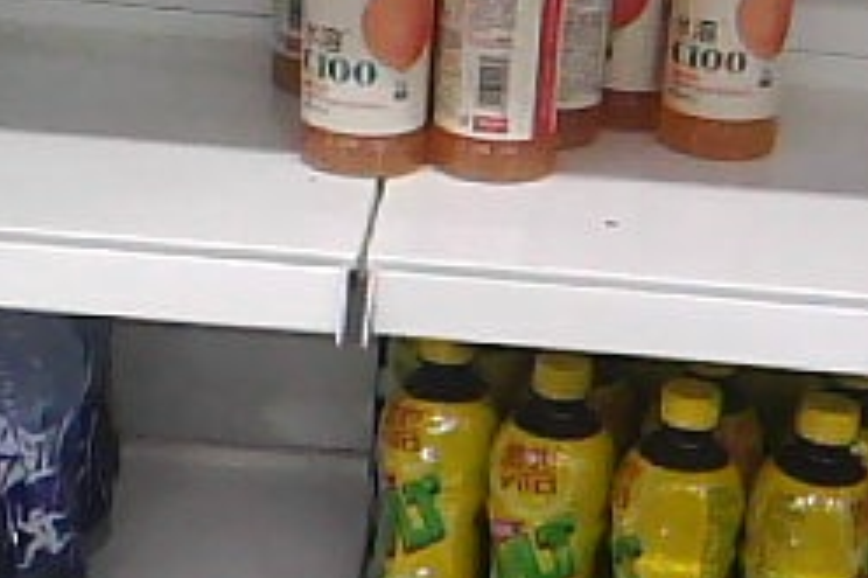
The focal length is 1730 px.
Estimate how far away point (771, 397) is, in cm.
88.6
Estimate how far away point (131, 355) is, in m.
1.170
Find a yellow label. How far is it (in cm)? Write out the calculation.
Location: (547, 485)
Opposite edges: (491, 537), (599, 548)
Size in pixels = √((599 − 491)² + (548 − 537)²) = 109 px
Real size ≈ 5.7 cm
Distance = focal length × real size ÷ size in pixels = 1730 × 5.7 ÷ 109 = 90.5 cm
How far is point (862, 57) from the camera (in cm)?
105.0
